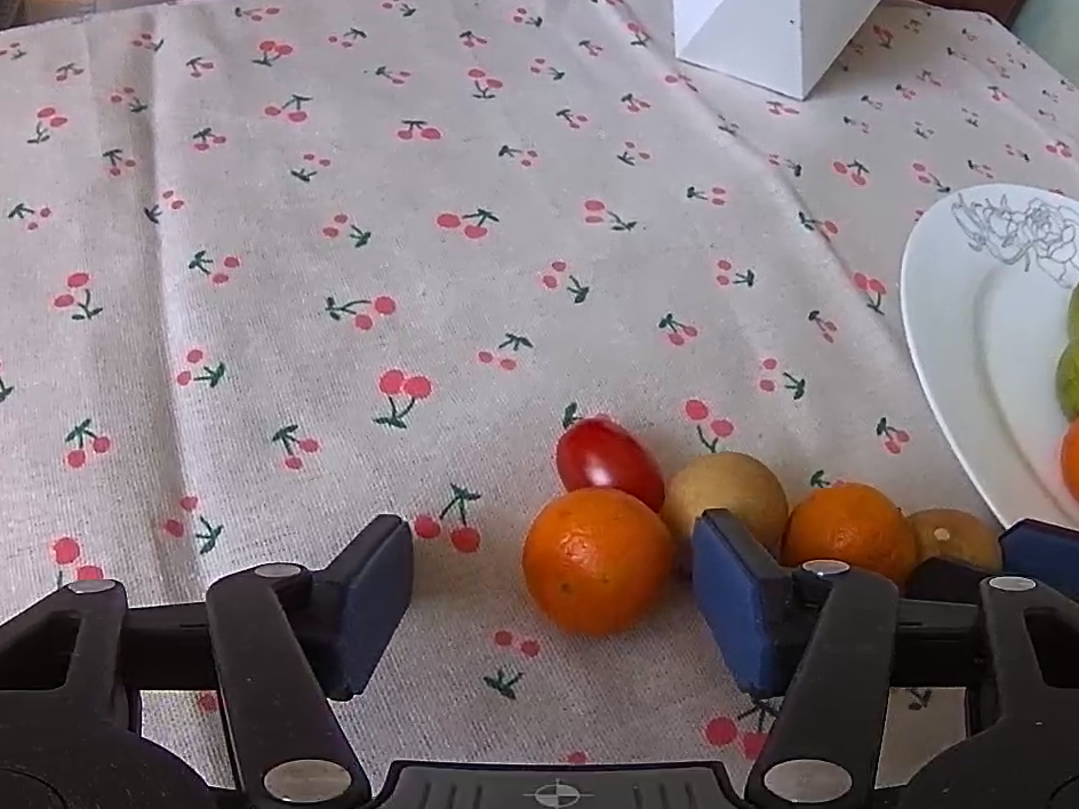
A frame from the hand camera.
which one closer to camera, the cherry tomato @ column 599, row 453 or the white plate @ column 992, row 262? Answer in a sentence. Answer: Of the cherry tomato @ column 599, row 453 and the white plate @ column 992, row 262, nearest the camera position is the cherry tomato.
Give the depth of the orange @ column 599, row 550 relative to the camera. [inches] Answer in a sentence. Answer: The distance from the camera to the orange @ column 599, row 550 is 6.1 inches.
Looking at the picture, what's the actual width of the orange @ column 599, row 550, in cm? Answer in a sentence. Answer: The breadth of the orange @ column 599, row 550 is about 2.8 centimeters.
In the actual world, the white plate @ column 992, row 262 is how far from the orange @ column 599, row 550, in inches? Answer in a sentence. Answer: The 3D distance between the white plate @ column 992, row 262 and the orange @ column 599, row 550 comes to 7.7 inches.
